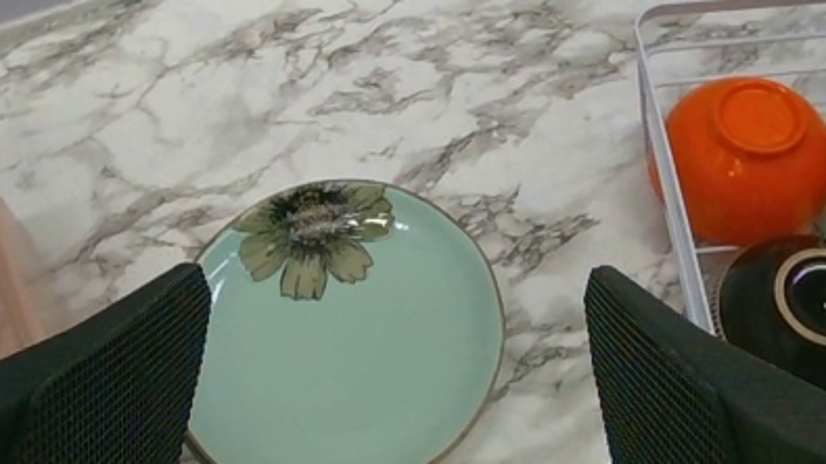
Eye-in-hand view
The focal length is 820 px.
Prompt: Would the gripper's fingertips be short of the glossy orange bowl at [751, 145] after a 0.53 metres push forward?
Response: No.

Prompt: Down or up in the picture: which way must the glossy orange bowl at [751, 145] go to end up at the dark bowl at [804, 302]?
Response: down

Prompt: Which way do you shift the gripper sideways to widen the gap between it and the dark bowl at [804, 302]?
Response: left

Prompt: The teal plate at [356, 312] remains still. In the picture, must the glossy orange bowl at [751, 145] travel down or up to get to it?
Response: down

